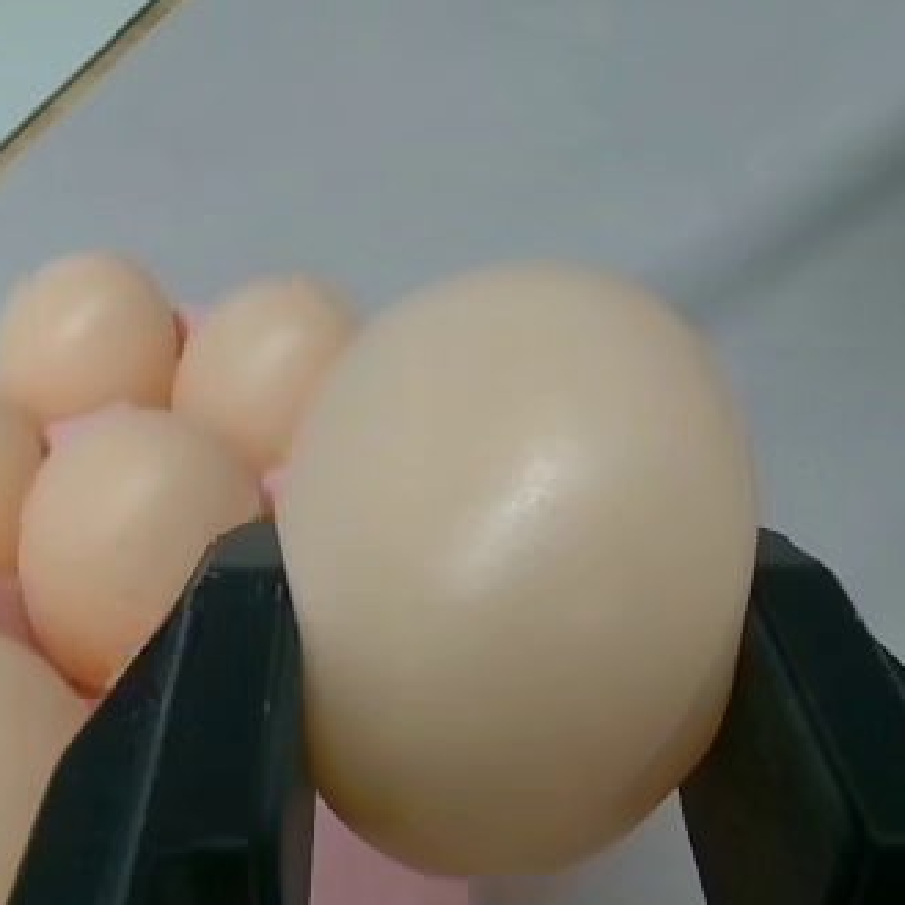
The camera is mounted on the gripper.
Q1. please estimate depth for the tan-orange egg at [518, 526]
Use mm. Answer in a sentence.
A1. The tan-orange egg at [518, 526] lies at roughly 70 mm from the camera.

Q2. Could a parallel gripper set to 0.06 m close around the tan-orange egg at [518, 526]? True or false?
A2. True.

